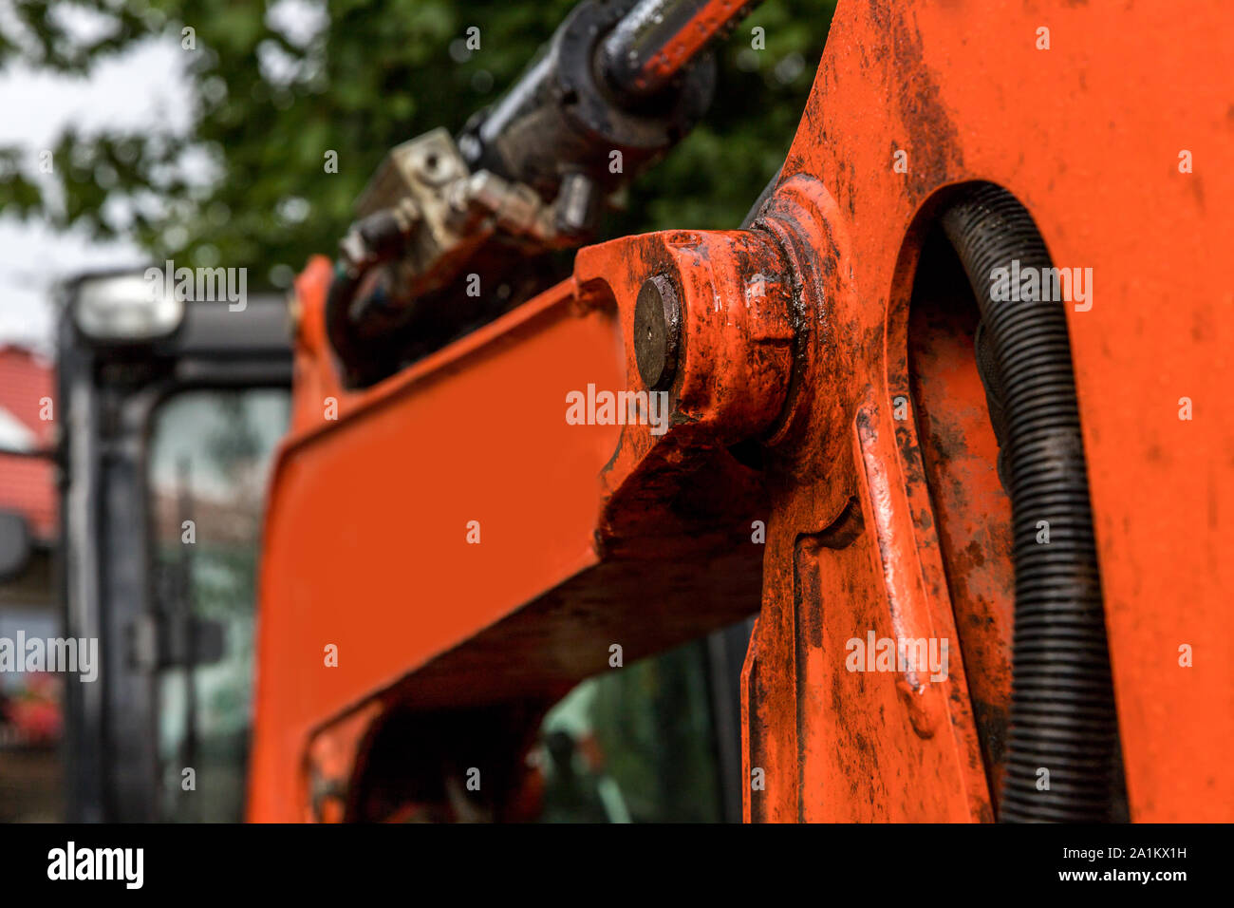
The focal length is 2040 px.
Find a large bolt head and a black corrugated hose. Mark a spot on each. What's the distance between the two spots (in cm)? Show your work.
Large bolt head: at (657, 332), depth ~ 126.2 cm
Black corrugated hose: at (1056, 500), depth ~ 108.1 cm
Gap across the image ~ 23.0 cm
Depth gap = 126.2 - 108.1 = 18.1 cm
Distance = sqrt(gap across the image**2 + depth gap**2) = sqrt(23.0**2 + 18.1**2) = 29.3 cm
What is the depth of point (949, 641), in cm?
113.9
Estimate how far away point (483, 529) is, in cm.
160.6
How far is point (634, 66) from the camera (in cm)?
159.0
